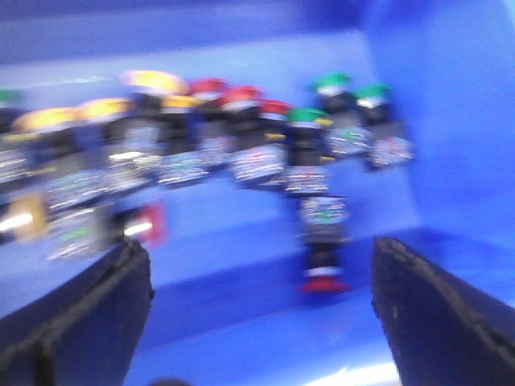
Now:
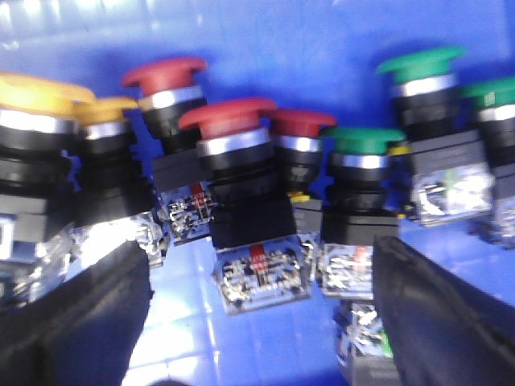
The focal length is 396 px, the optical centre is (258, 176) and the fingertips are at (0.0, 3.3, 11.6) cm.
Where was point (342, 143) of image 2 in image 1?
[293, 116]
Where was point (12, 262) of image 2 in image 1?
[154, 147]
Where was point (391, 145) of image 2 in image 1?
[318, 118]
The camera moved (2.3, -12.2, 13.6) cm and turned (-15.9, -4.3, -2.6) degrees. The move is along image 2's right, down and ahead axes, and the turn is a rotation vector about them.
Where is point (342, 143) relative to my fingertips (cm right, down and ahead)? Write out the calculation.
Same point in image 1: (293, 116)
Lens distortion: small
With the camera's turn undone = (293, 116) rotated by (15.9, 4.3, 2.6) degrees = (333, -3)
Shift in y = -3 − 143 = -146 px
Pixels from centre = -3 − 176 = -179 px
Depth = (focal length × move down − pixels from centre × move ahead) / shift = (396 × (-12.2) − (-179) × 13.6) / (-146) = (-4831.2 − (-2434.4)) / (-146) = -2396.8 / (-146) = 16.4 cm
Right of the camera = (x − centre x) × depth / focal length = (342 − 258) × 16.4 / 396 = 3.5 cm
Down from the camera = (y − centre y) × depth / focal length = (143 − 176) × 16.4 / 396 = -1.4 cm
From the fingertips = (right, down, depth) − fingertips = (3.5, -1.4, 16.4) − (0.0, 3.3, 11.6) = (3.5, -4.7, 4.8) cm
Between the fingers? no
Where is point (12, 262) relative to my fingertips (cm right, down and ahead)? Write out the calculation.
Same point in image 1: (154, 147)
Lens distortion: small
With the camera's turn undone = (154, 147) rotated by (15.9, 4.3, 2.6) degrees = (184, 28)
Shift in y = 28 − 262 = -234 px
Pixels from centre = 28 − 176 = -148 px
Depth = (focal length × move down − pixels from centre × move ahead) / shift = (396 × (-12.2) − (-148) × 13.6) / (-234) = (-4831.2 − (-2012.8)) / (-234) = -2818.4 / (-234) = 12.0 cm
Right of the camera = (x − centre x) × depth / focal length = (12 − 258) × 12.0 / 396 = -7.5 cm
Down from the camera = (y − centre y) × depth / focal length = (262 − 176) × 12.0 / 396 = 2.6 cm
From the fingertips = (right, down, depth) − fingertips = (-7.5, 2.6, 12.0) − (0.0, 3.3, 11.6) = (-7.5, -0.7, 0.4) cm
Between the fingers? no
